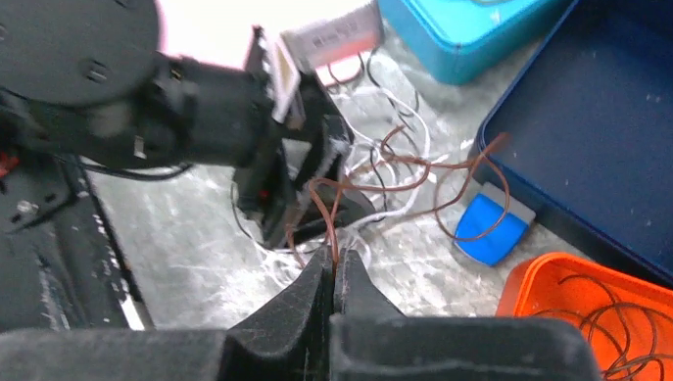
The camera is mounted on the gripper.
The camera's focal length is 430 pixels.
What's the camera-distance offset of the point at 474,118 beyond the point at 313,155? Answer in a sentence.
The difference in camera distance, the point at 474,118 minus the point at 313,155, is 125 millimeters.

the point at 258,327 vs the point at 206,67, which is further away
Answer in a sentence.
In this photo, of the point at 258,327 and the point at 206,67, the more distant one is the point at 206,67.

Which of these is closer to the viewer: the point at 174,249 or the point at 89,16? Answer in a sentence.
Comparing how far the point at 174,249 and the point at 89,16 are from the camera, the nearer is the point at 89,16.

